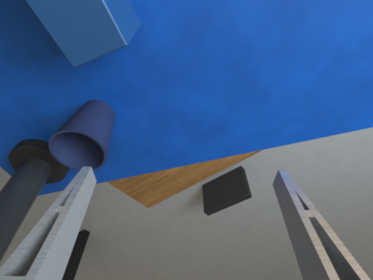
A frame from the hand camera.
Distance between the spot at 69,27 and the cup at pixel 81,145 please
0.165 m

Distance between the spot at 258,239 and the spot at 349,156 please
1.186 m

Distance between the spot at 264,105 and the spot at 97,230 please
2.241 m

